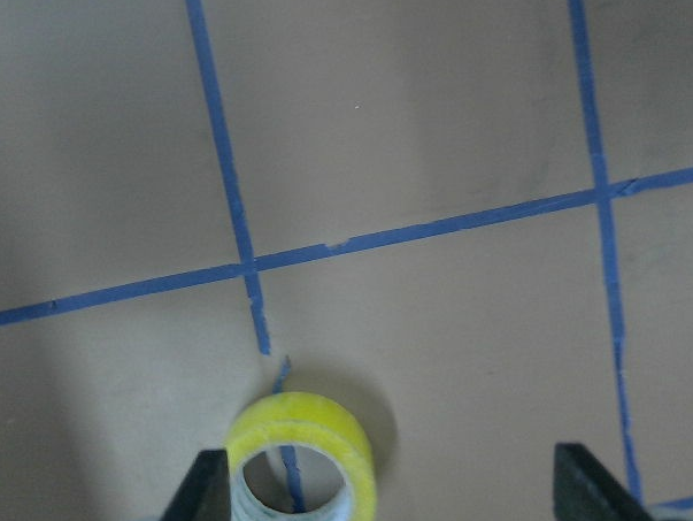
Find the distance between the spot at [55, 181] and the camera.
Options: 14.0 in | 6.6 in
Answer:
14.0 in
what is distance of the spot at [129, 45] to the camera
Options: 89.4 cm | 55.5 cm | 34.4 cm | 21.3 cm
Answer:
34.4 cm
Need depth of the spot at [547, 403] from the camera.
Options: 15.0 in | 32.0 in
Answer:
15.0 in
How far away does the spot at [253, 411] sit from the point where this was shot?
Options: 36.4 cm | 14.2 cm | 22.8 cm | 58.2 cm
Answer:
36.4 cm
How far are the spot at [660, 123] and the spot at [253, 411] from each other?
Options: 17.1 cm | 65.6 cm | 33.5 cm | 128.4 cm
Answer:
33.5 cm
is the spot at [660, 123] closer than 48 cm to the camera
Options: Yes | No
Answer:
Yes
